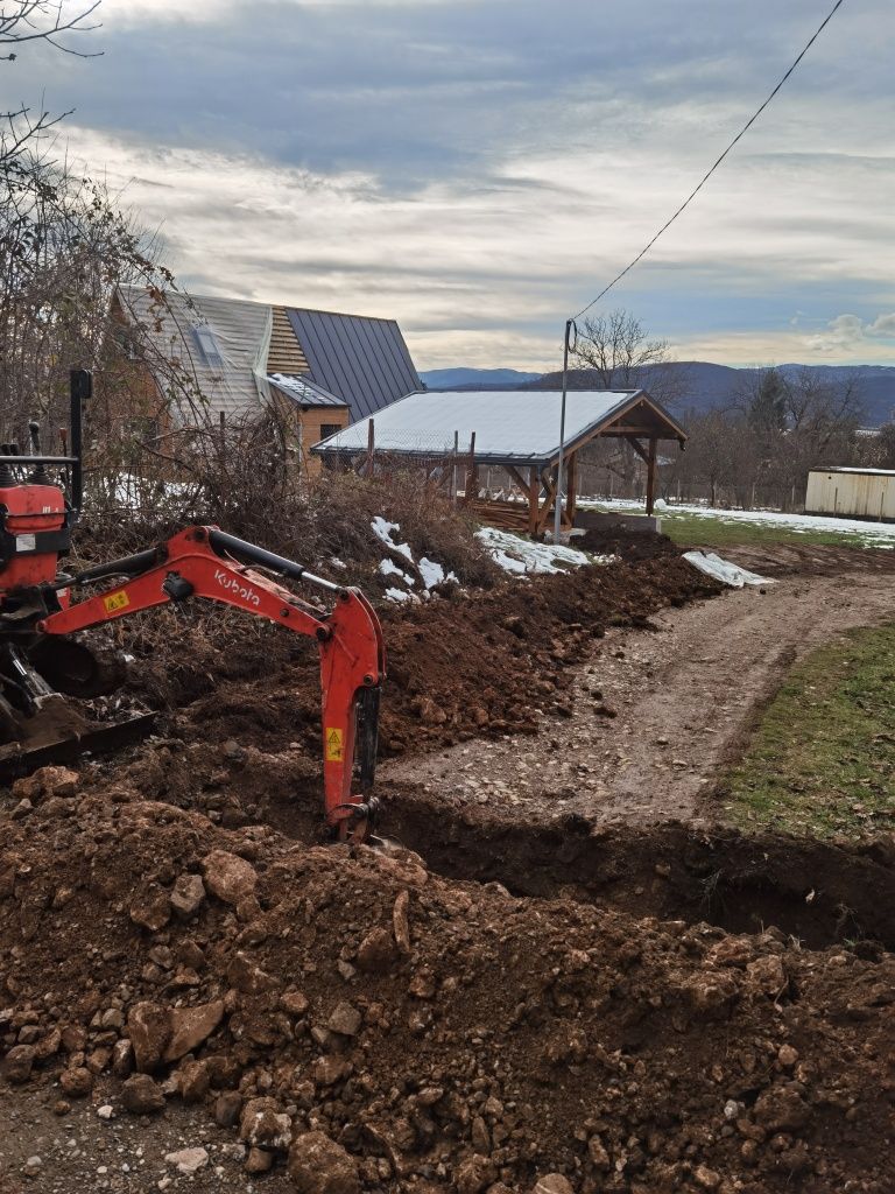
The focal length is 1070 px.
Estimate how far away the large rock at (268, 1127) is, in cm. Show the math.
Endpoints: (266, 1097), (266, 1150)
True size ≈ 18.7 cm
Size in pixels = 1150 - 1097 = 53 px
Distance from the camera = focal length * true size / size in pixels = 1070 * 18.7 / 53 = 377.5 cm
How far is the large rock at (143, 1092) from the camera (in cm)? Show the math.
Endpoints: (120, 1096), (164, 1096)
True size ≈ 16.0 cm
Size in pixels = 164 - 120 = 44 px
Distance from the camera = focal length * true size / size in pixels = 1070 * 16.0 / 44 = 389.1 cm
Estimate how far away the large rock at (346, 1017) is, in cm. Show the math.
Endpoints: (327, 1019), (362, 1019)
True size ≈ 13.2 cm
Size in pixels = 362 - 327 = 35 px
Distance from the camera = focal length * true size / size in pixels = 1070 * 13.2 / 35 = 403.5 cm
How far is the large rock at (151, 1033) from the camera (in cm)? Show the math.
Endpoints: (148, 1001), (148, 1074)
True size ≈ 27.8 cm
Size in pixels = 1074 - 1001 = 73 px
Distance from the camera = focal length * true size / size in pixels = 1070 * 27.8 / 73 = 407.5 cm
